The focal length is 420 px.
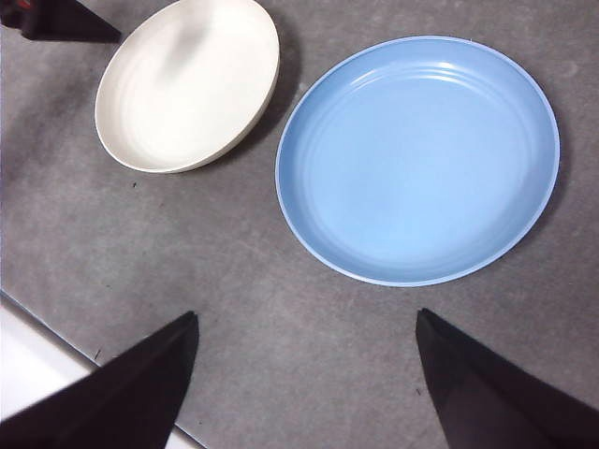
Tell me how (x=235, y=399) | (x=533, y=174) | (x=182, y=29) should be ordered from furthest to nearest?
(x=182, y=29), (x=235, y=399), (x=533, y=174)

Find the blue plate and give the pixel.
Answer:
[416, 159]

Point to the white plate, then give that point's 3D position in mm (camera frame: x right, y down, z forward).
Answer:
(187, 84), at (-121, -141, 430)

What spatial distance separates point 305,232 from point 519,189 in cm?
15.2

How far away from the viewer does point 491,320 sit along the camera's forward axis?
0.278 metres

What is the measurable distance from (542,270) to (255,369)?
0.697 ft

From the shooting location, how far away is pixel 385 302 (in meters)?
0.304

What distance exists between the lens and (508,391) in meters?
0.079

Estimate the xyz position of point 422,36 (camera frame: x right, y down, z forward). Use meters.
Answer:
(0.091, -0.148, 0.336)

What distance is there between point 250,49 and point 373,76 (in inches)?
5.32

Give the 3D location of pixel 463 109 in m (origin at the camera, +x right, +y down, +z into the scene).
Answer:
(0.121, -0.087, 0.326)

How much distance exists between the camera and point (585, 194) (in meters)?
0.285

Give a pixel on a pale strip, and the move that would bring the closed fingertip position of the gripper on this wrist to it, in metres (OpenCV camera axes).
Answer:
(28, 365), offset (-0.251, 0.098, 0.256)

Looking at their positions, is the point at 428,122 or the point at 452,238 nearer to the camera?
the point at 452,238

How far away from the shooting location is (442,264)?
287 mm

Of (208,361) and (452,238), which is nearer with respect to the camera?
(452,238)

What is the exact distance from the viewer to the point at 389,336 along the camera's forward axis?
0.295 m

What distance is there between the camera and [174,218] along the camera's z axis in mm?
388

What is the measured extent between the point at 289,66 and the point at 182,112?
0.115 m

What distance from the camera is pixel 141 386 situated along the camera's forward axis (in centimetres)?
8.8
